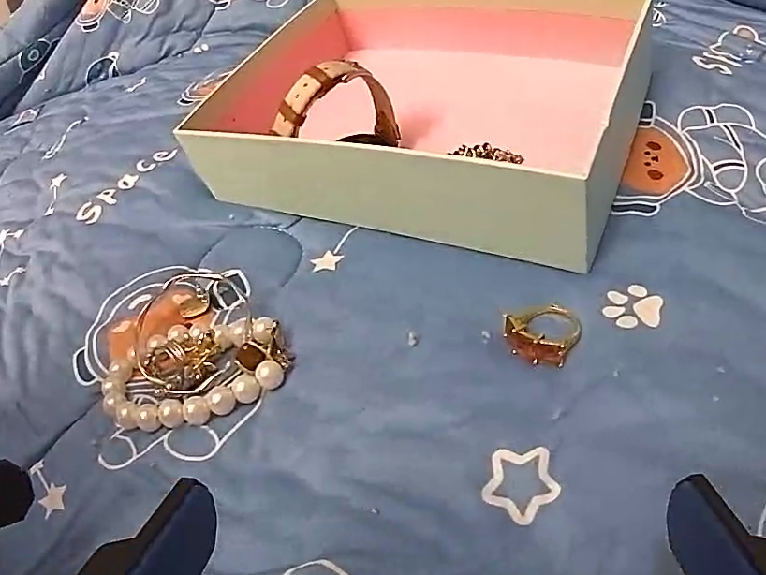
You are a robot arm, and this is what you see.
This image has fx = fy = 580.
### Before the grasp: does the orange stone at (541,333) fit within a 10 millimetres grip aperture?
no

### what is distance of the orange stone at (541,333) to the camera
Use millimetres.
187

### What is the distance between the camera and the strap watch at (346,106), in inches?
12.3

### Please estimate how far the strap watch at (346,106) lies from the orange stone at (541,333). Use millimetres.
199

